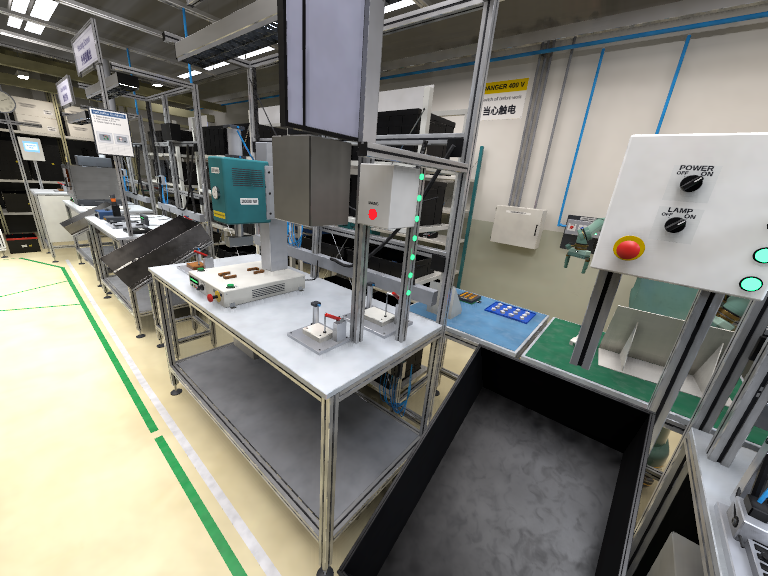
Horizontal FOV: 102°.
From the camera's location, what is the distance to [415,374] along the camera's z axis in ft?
7.87

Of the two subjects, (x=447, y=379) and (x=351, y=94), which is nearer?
(x=351, y=94)

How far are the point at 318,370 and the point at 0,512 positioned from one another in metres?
1.71

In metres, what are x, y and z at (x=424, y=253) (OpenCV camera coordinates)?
(0.189, -0.161, 1.437)

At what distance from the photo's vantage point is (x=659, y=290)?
5.266 ft

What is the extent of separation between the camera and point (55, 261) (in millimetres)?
4613

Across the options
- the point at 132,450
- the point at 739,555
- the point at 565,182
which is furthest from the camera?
the point at 565,182

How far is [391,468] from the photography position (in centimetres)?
149.9

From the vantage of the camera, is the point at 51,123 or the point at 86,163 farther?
the point at 51,123

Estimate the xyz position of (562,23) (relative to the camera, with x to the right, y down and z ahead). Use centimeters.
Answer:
(162.9, -241.4, 281.5)

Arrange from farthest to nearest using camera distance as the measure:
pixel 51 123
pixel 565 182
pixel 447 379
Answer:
pixel 51 123, pixel 565 182, pixel 447 379

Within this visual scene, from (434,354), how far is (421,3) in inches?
95.21

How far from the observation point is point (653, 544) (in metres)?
1.05

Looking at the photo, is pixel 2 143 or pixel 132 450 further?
pixel 2 143

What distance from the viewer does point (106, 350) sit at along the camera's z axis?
2618 mm

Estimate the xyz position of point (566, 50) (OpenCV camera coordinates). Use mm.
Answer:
(1678, -2184, 2836)

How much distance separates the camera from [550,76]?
295.2 cm

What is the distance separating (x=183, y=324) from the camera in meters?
3.15

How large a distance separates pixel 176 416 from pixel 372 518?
193.3 cm

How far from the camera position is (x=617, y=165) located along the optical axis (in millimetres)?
2773

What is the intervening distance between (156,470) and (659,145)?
94.17 inches

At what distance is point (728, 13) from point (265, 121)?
3844 mm

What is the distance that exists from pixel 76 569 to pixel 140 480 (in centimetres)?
38.3
